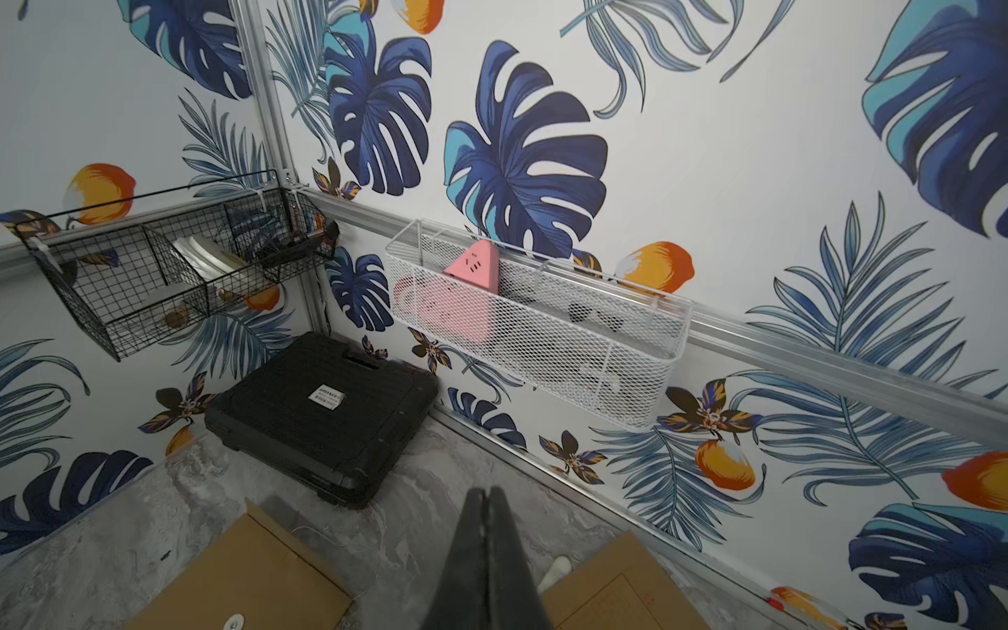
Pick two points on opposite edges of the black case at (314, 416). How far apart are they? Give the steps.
Actual size ~ 26.7 cm
Edges: (284, 472), (351, 349)
Apparent size = sqrt((351 - 284)**2 + (472 - 349)**2) = 140 px
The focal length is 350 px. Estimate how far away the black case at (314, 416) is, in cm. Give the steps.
Depth = focal length * actual size / apparent size = 350 * 26.7 / 140 = 66.8 cm
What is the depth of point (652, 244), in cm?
43.1
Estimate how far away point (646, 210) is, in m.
0.42
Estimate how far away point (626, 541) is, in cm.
59.7
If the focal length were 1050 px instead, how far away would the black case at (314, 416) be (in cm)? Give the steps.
Depth = focal length * actual size / apparent size = 1050 * 26.7 / 140 = 200.2 cm
